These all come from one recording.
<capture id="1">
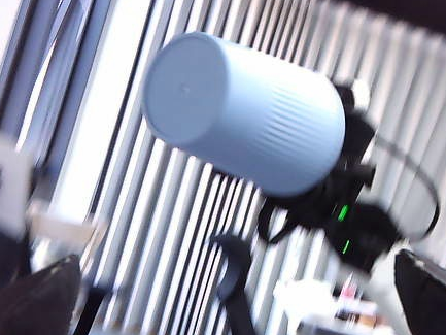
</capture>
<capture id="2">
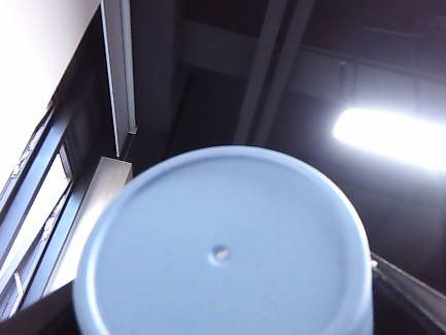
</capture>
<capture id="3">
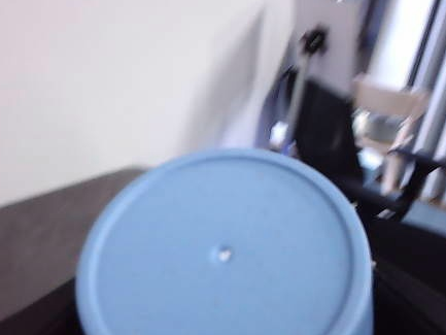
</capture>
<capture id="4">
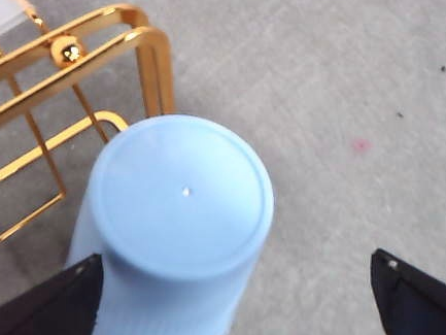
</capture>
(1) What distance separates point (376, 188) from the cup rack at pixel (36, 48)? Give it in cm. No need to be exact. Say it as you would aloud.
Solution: twenty-three centimetres
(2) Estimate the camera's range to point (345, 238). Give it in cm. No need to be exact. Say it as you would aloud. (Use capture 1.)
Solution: forty-seven centimetres
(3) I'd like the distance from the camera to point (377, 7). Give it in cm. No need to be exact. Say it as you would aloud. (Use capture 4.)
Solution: thirty-four centimetres
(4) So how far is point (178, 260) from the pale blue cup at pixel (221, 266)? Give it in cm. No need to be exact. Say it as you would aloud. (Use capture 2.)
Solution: one centimetre
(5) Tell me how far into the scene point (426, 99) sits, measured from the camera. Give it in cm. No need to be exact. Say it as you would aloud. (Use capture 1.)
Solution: three hundred forty-eight centimetres
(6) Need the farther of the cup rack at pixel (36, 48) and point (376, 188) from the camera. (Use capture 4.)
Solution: point (376, 188)
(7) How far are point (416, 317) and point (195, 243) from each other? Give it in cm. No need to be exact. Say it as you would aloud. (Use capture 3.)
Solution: five centimetres
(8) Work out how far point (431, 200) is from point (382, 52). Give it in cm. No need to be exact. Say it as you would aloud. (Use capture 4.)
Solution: eleven centimetres
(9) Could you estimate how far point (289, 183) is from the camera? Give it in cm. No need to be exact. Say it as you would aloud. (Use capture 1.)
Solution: thirty-eight centimetres
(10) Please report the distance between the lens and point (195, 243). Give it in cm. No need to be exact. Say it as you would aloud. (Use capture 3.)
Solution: nine centimetres
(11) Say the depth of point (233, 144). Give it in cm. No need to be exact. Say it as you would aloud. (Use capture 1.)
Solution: thirty-three centimetres
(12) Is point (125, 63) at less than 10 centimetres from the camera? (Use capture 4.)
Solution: no
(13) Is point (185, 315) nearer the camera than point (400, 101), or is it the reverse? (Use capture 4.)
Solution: point (185, 315)
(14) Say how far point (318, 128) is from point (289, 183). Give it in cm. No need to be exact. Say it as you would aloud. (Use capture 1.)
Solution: five centimetres
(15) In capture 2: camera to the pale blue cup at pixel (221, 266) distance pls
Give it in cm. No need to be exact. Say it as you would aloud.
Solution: nine centimetres
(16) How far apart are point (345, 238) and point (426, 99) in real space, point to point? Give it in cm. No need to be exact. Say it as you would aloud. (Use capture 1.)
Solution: three hundred thirty-seven centimetres
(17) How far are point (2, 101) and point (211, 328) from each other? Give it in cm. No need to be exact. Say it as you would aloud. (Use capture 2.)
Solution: one hundred thirty-five centimetres
